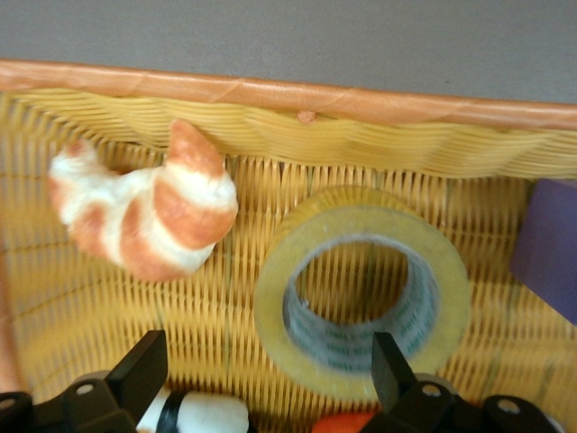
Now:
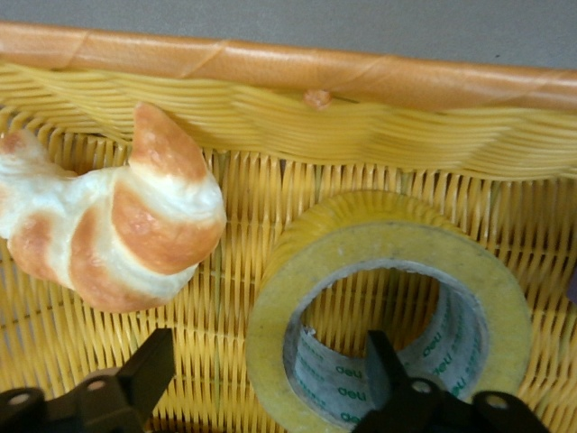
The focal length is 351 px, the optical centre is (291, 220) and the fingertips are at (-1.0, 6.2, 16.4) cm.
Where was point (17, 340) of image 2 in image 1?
[66, 310]
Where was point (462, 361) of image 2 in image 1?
[422, 318]
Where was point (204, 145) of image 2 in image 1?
[220, 151]
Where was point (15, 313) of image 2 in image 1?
[66, 287]
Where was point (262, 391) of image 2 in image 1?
[266, 341]
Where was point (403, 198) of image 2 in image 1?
[377, 192]
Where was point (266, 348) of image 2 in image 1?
[269, 305]
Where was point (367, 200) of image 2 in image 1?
[348, 194]
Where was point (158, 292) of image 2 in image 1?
[185, 265]
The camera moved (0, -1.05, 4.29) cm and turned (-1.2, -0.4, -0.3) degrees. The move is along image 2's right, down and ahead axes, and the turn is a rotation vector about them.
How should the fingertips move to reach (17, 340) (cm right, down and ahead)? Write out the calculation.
In image 1: (66, 310)
Lens distortion: small
With the camera's turn undone = (66, 310) rotated by (1.2, 0.4, 0.3) degrees = (70, 301)
Parallax in x = 70 - 17 = 53 px
Pixels from centre = 70 - 291 = -221 px
Depth = (focal length * move right - pixels from centre * move ahead) / parallax = (351 * 0 - (-221) * 4.29) / 53 = (0 - (-948.09)) / 53 = 948.09 / 53 = 17.9 cm
Right of the camera ~ -14.1 cm
Down from the camera ~ 6.2 cm
Offset = (right, down, depth) - fingertips = (-14.1, 6.2, 17.9) - (-1.0, 6.2, 16.4) = (-13.1, 0.0, 1.5) cm
Between the fingers? no
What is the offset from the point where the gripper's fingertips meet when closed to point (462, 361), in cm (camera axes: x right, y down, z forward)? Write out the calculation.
In image 1: (422, 318)
Lens distortion: small
With the camera's turn undone = (422, 318) rotated by (1.2, 0.4, 0.3) degrees = (424, 311)
Parallax in y = 311 - 361 = -50 px
Pixels from centre = 311 - 220 = 91 px
Depth = (focal length * move down - pixels from centre * move ahead) / parallax = (351 * (-1.05) - 91 * 4.29) / (-50) = (-368.55 - 390.39) / (-50) = -758.94 / (-50) = 15.2 cm
Right of the camera = (x - centre x) * depth / focal length = (462 - 291) * 15.2 / 351 = 7.4 cm
Down from the camera = (y - centre y) * depth / focal length = (361 - 220) * 15.2 / 351 = 6.1 cm
Offset = (right, down, depth) - fingertips = (7.4, 6.1, 15.2) - (-1.0, 6.2, 16.4) = (8.4, -0.1, -1.2) cm
Between the fingers? no
